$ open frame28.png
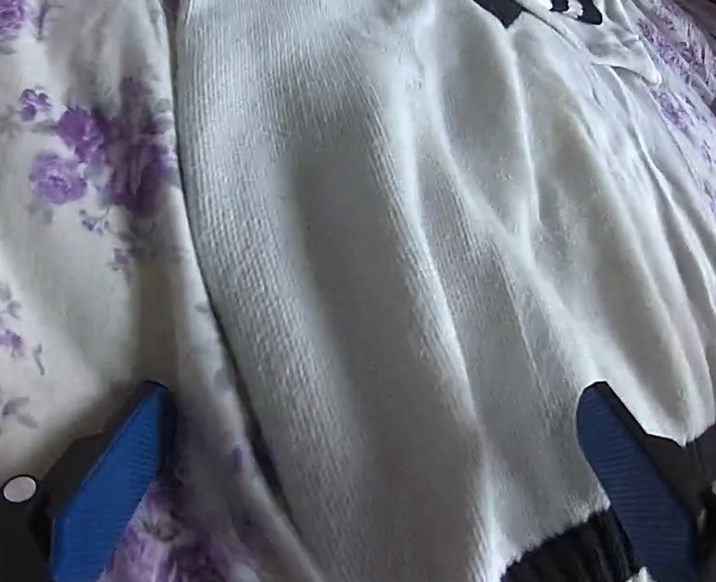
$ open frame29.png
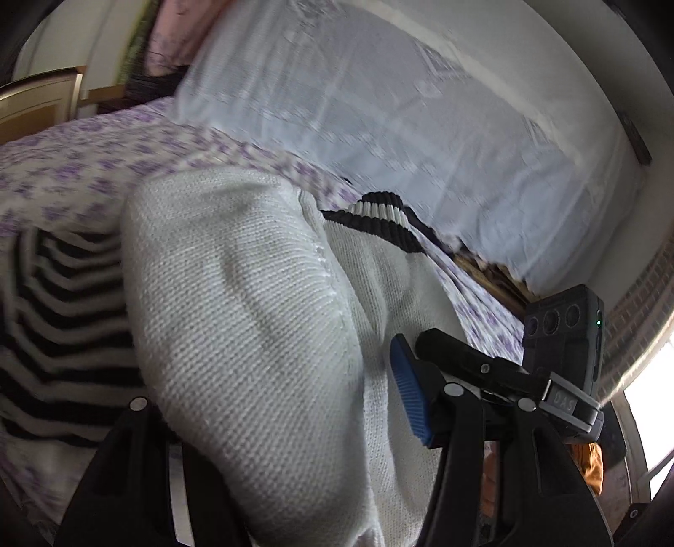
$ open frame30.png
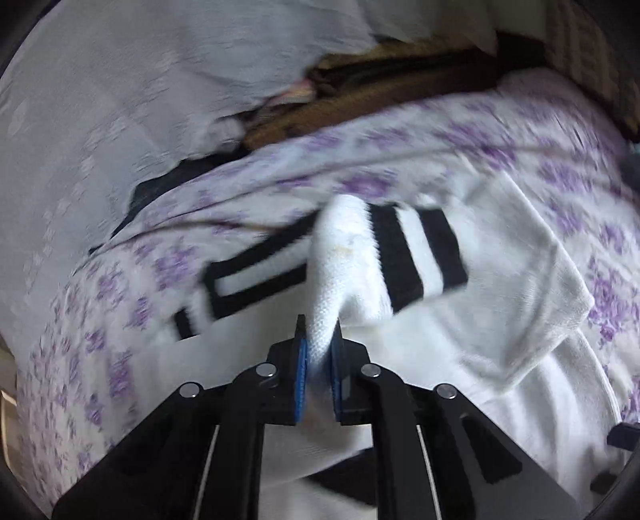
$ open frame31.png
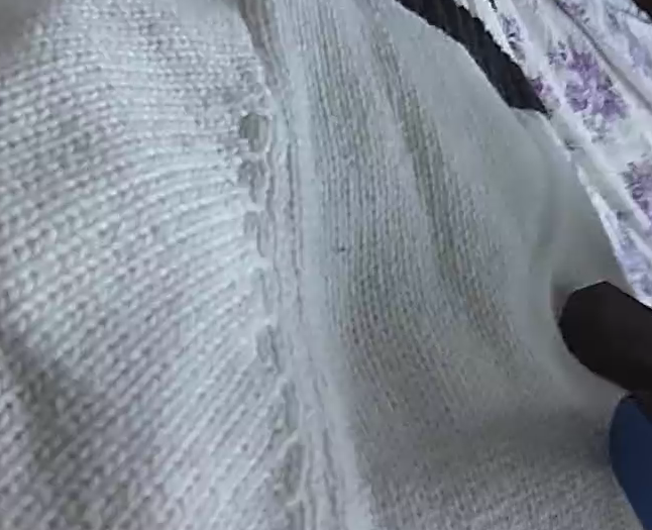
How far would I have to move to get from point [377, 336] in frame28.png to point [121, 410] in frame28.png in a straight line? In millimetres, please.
around 62 millimetres
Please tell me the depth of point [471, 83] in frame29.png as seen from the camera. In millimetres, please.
around 577 millimetres
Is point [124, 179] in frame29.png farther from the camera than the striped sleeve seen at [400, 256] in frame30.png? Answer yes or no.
yes
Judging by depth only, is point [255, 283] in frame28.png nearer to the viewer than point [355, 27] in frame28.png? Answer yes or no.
yes
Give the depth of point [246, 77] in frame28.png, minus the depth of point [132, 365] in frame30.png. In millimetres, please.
-53 millimetres
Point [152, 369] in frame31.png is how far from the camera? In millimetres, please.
around 73 millimetres
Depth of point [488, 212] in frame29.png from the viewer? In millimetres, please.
around 786 millimetres
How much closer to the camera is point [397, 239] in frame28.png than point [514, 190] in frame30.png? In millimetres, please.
31 millimetres
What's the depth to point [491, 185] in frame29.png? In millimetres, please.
around 743 millimetres
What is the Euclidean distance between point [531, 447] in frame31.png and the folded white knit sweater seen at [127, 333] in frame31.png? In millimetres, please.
around 73 millimetres
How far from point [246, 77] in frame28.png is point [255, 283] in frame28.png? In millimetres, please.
around 66 millimetres
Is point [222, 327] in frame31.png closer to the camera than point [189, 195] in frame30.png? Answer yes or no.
yes
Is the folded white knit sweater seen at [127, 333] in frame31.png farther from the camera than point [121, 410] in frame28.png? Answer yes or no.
no
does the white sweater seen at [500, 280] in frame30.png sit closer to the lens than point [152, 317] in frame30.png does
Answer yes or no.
yes
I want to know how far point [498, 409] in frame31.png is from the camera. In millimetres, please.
around 107 millimetres
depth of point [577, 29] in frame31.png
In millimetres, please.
around 298 millimetres
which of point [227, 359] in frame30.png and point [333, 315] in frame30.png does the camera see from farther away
point [227, 359] in frame30.png
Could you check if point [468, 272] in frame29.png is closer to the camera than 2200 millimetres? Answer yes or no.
yes
